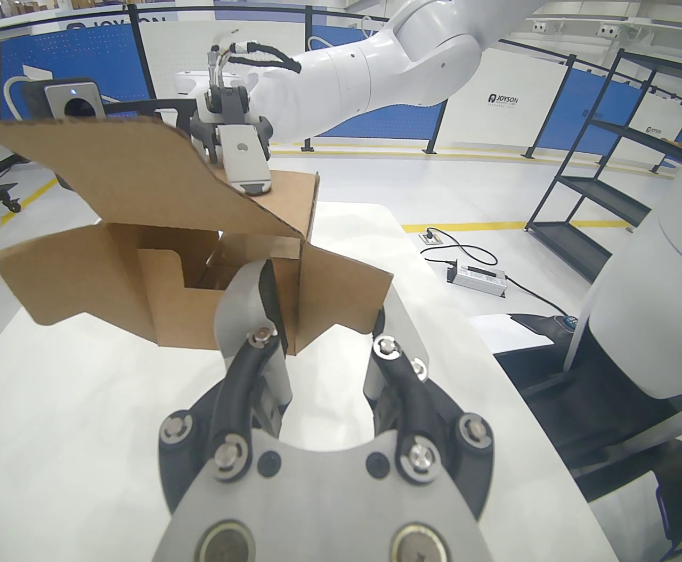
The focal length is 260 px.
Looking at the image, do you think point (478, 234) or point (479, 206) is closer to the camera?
point (478, 234)

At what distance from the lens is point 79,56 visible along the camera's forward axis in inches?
72.72

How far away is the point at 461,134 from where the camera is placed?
2955 mm

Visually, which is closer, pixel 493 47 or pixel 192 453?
pixel 192 453

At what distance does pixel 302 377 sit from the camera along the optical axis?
27.2 centimetres

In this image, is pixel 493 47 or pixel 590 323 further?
pixel 493 47

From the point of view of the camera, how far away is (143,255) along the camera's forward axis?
11.9 centimetres

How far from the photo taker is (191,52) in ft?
6.61

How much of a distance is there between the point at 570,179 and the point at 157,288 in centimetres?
216.4

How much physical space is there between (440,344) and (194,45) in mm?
2951

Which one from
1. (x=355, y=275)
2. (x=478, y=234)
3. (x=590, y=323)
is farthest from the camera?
(x=478, y=234)

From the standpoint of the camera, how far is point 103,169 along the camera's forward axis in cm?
6.5

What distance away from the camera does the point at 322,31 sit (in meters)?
2.11

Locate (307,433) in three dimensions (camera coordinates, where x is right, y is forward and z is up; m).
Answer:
(-0.017, 0.230, -0.135)

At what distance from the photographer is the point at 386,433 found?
0.06 metres

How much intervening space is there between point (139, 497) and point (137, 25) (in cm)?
310.8

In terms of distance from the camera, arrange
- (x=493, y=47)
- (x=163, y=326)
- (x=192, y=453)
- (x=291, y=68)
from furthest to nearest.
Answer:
(x=493, y=47), (x=291, y=68), (x=163, y=326), (x=192, y=453)

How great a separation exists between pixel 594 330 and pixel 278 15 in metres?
3.02

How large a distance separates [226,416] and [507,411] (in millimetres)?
314

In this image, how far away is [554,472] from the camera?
0.22 meters

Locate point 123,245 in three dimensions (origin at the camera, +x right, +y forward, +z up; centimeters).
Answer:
(-8.9, 10.9, 1.8)

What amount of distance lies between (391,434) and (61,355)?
36.5 centimetres

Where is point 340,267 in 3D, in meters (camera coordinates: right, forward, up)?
(0.006, 0.104, 0.007)
